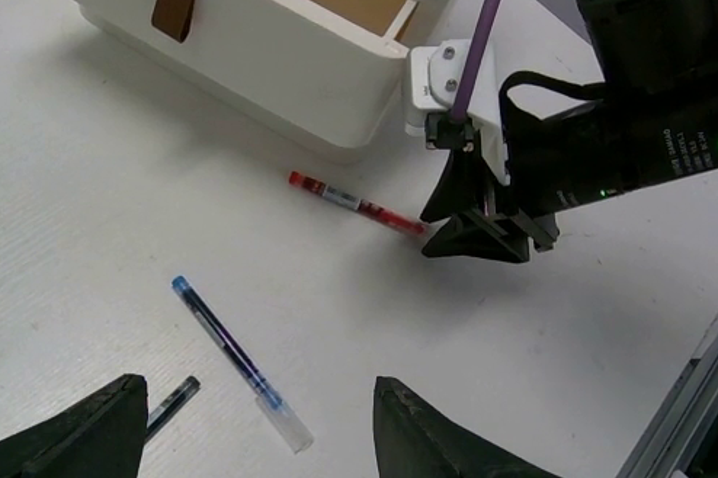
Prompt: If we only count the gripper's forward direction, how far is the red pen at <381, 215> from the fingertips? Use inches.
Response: 11

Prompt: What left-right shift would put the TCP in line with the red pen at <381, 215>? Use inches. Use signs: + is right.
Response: 3

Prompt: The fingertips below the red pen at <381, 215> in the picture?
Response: yes

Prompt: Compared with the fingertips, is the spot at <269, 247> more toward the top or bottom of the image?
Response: top

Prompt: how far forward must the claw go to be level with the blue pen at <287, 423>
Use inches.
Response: 4

